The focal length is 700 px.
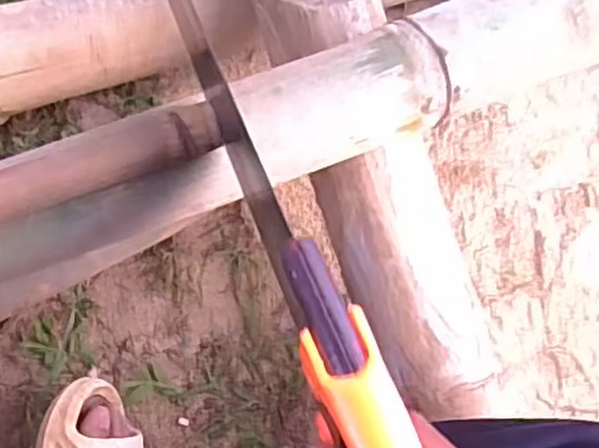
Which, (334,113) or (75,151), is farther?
(334,113)

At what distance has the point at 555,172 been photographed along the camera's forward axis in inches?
29.42

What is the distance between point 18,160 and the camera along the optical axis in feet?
1.395

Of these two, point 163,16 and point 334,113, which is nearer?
point 334,113

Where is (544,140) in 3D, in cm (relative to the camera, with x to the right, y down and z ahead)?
(23.0, -7.4, 75.4)

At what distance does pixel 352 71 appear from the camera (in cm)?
47.1

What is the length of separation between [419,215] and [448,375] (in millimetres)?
123

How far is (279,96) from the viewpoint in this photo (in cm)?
46.3

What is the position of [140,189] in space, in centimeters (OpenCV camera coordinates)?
(-10.1, -2.1, 43.7)

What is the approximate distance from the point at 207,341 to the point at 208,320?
0.020 m

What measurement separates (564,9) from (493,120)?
24.5 centimetres

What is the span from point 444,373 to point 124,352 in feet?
0.949

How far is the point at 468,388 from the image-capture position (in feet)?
1.810

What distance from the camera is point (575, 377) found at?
2.293 ft

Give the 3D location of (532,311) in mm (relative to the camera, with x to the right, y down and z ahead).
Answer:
(216, 89, 710)

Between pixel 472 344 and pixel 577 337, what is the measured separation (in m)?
0.198

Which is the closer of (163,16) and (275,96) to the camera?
(275,96)

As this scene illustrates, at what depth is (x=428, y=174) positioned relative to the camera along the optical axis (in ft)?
1.866

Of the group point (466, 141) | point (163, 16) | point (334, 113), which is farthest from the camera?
point (466, 141)

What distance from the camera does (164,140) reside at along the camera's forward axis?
0.427m

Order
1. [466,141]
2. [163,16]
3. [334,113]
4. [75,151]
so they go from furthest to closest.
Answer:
[466,141], [163,16], [334,113], [75,151]

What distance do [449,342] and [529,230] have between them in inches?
8.66

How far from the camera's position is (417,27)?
1.601 feet
